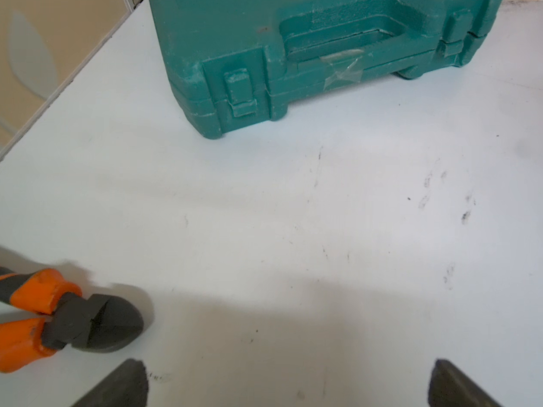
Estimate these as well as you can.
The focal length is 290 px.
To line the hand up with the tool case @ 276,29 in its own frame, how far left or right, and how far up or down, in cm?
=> left: 0.7, then up: 10.2
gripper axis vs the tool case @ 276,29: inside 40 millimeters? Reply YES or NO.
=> NO.
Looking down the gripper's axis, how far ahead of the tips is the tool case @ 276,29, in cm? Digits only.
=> 15.0
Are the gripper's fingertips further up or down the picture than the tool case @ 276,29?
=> Down.
